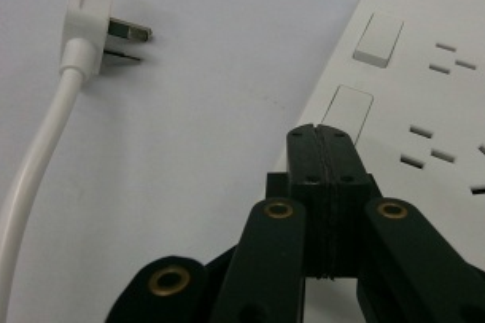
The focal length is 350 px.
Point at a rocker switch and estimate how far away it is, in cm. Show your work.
Location: (350, 110)
Endpoints: (331, 103), (365, 120)
Apparent size = √((365 − 331)² + (120 − 103)²) = 38 px
True size ≈ 1.4 cm
Distance = focal length × true size ÷ apparent size = 350 × 1.4 ÷ 38 = 12.9 cm
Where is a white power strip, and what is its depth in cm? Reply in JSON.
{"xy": [458, 108], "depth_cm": 12.6}
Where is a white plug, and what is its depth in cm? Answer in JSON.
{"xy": [91, 8], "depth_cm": 14.3}
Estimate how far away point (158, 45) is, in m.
0.18
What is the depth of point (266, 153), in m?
0.14
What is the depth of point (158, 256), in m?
0.12
